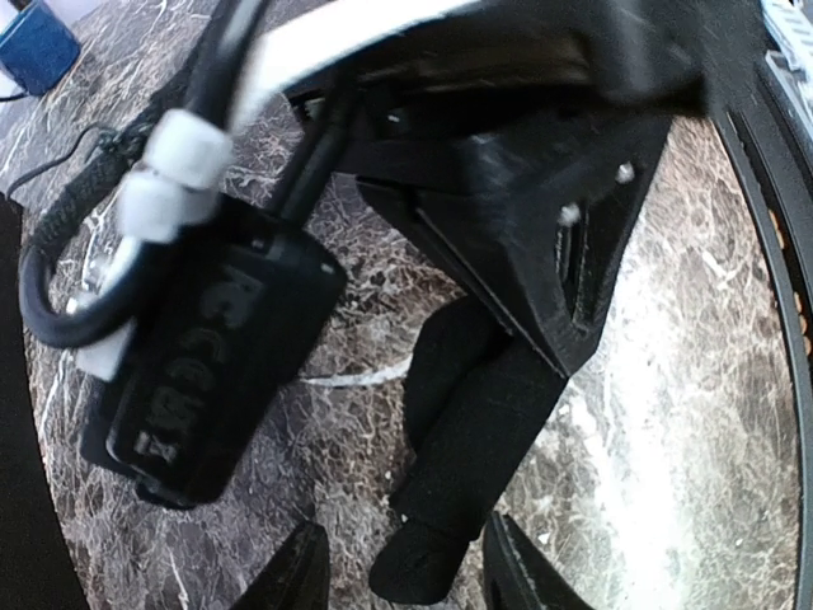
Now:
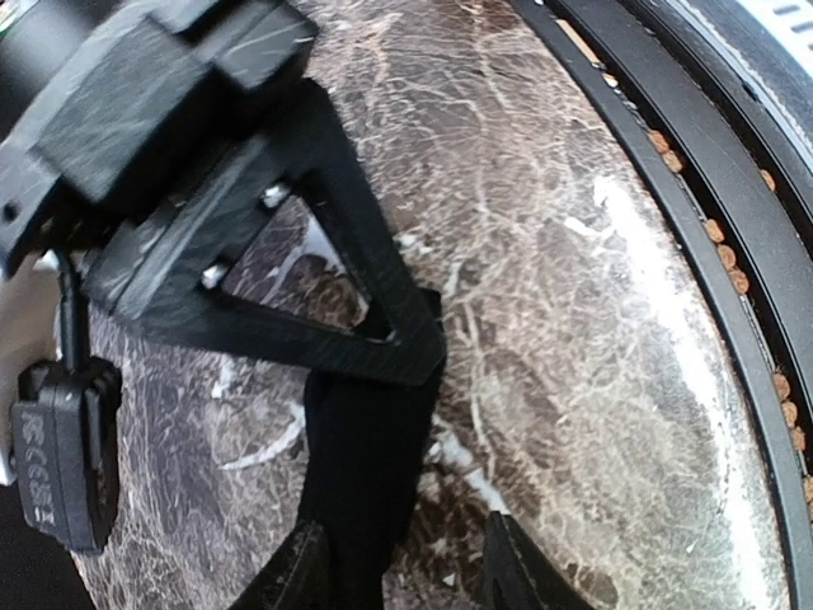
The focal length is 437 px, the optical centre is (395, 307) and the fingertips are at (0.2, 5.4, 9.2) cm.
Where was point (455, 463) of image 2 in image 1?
[579, 426]
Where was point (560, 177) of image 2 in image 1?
[705, 218]
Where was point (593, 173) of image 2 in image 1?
[728, 225]
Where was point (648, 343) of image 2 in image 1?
[744, 368]
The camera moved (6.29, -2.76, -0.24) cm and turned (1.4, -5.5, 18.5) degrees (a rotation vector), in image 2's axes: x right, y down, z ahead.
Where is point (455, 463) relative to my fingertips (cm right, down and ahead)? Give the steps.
Same point in image 1: (579, 426)
Lens distortion: too large to triangulate
Depth by eye ~ 12.3 cm
Right of the camera ~ 1.8 cm
Down from the camera ~ 4.6 cm
From the fingertips = (right, down, depth) - fingertips = (1.8, 4.6, 12.3) - (0.2, 5.4, 9.2) = (1.6, -0.8, 3.1) cm
Between the fingers? no
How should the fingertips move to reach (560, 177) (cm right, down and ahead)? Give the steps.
Same point in image 1: (705, 218)
Lens distortion: too large to triangulate
Depth by eye ~ 13.0 cm
Right of the camera ~ 5.3 cm
Down from the camera ~ -4.2 cm
From the fingertips = (right, down, depth) - fingertips = (5.3, -4.2, 13.0) - (0.2, 5.4, 9.2) = (5.1, -9.6, 3.8) cm
Between the fingers? no
